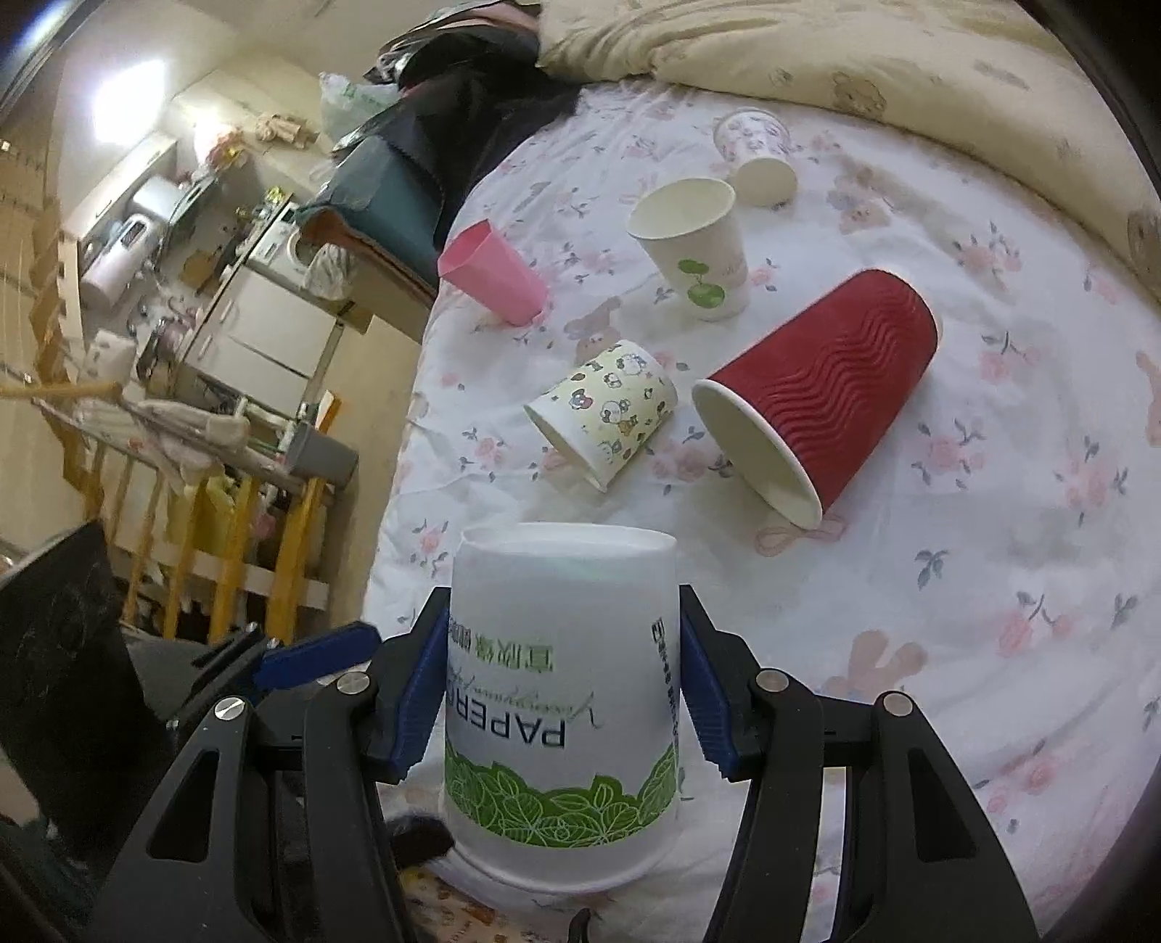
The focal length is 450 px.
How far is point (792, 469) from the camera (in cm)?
14.9
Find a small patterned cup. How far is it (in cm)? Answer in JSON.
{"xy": [755, 156], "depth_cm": 24.5}
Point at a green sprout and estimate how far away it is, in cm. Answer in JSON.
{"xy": [705, 294], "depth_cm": 25.3}
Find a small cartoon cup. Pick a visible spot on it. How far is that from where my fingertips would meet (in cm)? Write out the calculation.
Where the fingertips would meet: at (566, 605), depth ≈ 12.9 cm
Small cartoon cup: at (606, 409), depth ≈ 23.2 cm
Ahead = object depth − fingertip depth = 23.2 − 12.9 = 10.3 cm
Right of the fingertips ≈ 2.2 cm
Down from the fingertips ≈ -7.5 cm
Total distance = √(ahead² + right² + down²) = √(10.3² + 2.2² + (-7.5)²) = 12.9 cm
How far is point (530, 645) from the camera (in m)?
0.082
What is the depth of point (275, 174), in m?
1.891
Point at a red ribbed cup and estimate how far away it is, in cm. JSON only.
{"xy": [820, 413], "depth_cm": 14.9}
